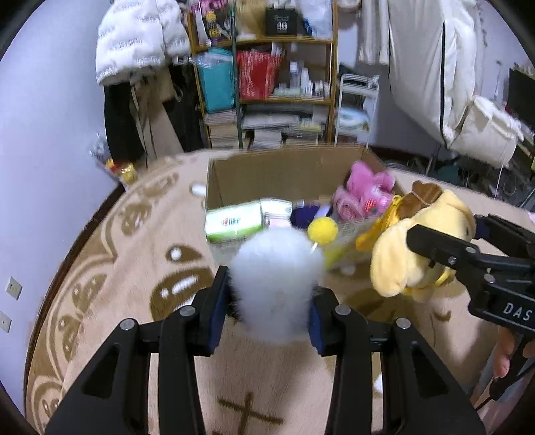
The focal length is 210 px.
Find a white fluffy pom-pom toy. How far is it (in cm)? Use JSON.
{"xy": [276, 284], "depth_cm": 8.7}
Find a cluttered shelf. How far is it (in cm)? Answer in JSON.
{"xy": [267, 77], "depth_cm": 83.4}
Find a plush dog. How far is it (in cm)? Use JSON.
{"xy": [390, 259], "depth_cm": 9.6}
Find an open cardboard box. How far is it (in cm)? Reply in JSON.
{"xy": [277, 170], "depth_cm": 33.8}
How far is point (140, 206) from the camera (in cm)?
41.5
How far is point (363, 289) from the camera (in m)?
0.26
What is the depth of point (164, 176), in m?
0.49
